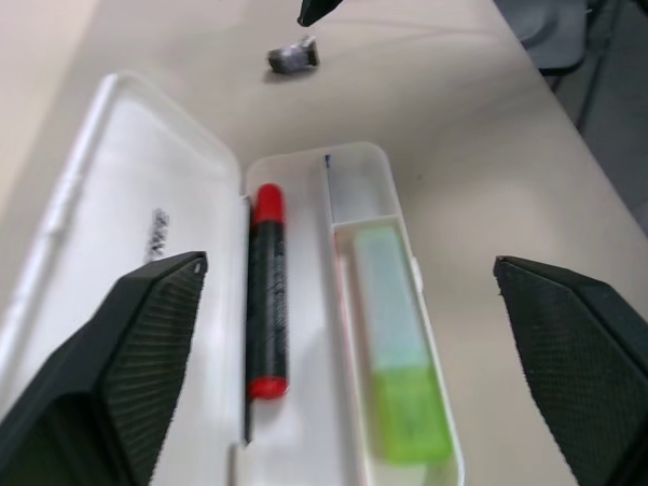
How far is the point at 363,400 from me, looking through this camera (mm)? Roughly 191 millimetres from the viewpoint.
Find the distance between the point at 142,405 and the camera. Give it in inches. Roughly 3 inches.
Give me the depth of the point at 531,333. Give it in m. Maybe 0.09 metres.
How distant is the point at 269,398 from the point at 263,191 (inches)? Roughly 5 inches in a straight line.
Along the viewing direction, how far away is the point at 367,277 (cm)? Roughly 23 centimetres from the viewpoint.
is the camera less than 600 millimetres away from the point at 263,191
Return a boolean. true
